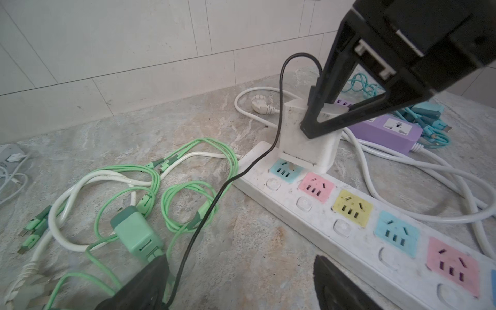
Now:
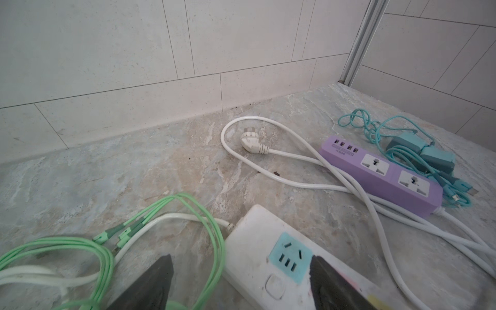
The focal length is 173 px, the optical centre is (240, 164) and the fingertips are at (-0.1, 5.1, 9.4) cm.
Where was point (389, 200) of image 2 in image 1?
[376, 142]
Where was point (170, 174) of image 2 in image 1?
[194, 129]
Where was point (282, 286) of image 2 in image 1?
[278, 183]
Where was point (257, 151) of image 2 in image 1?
[265, 111]
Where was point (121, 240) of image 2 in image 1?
[163, 167]
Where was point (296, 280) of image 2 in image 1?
[289, 181]
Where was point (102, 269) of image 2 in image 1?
[153, 180]
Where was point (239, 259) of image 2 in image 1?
[247, 170]
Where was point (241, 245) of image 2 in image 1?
[249, 163]
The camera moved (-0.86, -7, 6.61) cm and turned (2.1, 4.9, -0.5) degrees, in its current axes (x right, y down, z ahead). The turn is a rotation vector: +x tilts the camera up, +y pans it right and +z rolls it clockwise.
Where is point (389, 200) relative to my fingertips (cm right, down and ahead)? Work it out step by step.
In image 1: (376, 142)
Lens distortion: small, but non-square pixels can throw off triangulation
Depth by eye ≈ 25.0 cm
Right of the camera ≈ 21.7 cm
Down from the camera ≈ 4.8 cm
From the fingertips = (right, down, depth) - fingertips = (21.7, 4.8, 25.0) - (-0.1, 5.1, 9.4) = (21.8, -0.3, 15.6) cm
If I closed now, would that point be between the fingertips? no
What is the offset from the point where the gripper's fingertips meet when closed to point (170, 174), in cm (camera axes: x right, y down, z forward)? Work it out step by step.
In image 1: (194, 129)
Lens distortion: small, but non-square pixels can throw off triangulation
Depth by eye ≈ 28.1 cm
Right of the camera = (x - centre x) · depth / focal length = (170 - 240) · 28.1 / 173 = -11.4 cm
Down from the camera = (y - centre y) · depth / focal length = (174 - 164) · 28.1 / 173 = 1.6 cm
From the fingertips = (right, down, depth) - fingertips = (-11.4, 1.6, 28.1) - (-0.1, 5.1, 9.4) = (-11.3, -3.5, 18.7) cm
If I closed now, would that point be between the fingertips? no
